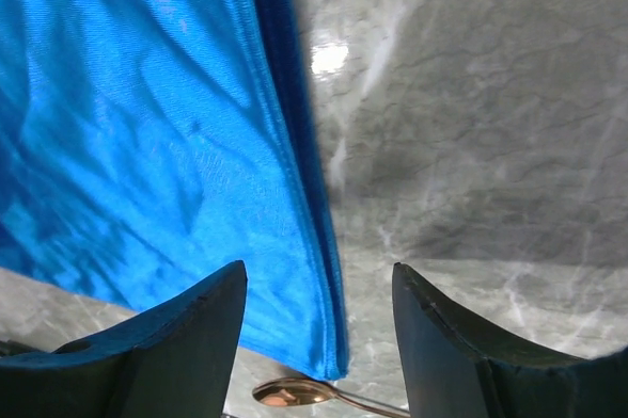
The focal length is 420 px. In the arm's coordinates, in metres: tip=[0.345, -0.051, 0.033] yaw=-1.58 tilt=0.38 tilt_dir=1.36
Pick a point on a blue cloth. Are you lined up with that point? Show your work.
Blue cloth: at (148, 148)
Spot straight below the gripper: (338, 233)
Error right in the picture ≈ -0.081 m
Error up in the picture ≈ 0.020 m
Picture right, in the arm's axes = (cos(yaw), sin(yaw)) = (cos(-1.58), sin(-1.58)) = (-0.009, -1.000)
Picture up, in the arm's axes = (-sin(yaw), cos(yaw)) = (1.000, -0.009)
Move = error right · picture right + error up · picture up = -0.081 · (-0.009, -1.000) + 0.020 · (1.000, -0.009) = (0.021, 0.081) m
Goal = tip + move = (0.345, -0.051) + (0.021, 0.081) = (0.366, 0.030) m
Length of the move = √(0.021² + 0.081²) = 0.084 m
Lined up (within 0.02 m)? 0.084 ≥ 0.02, so no
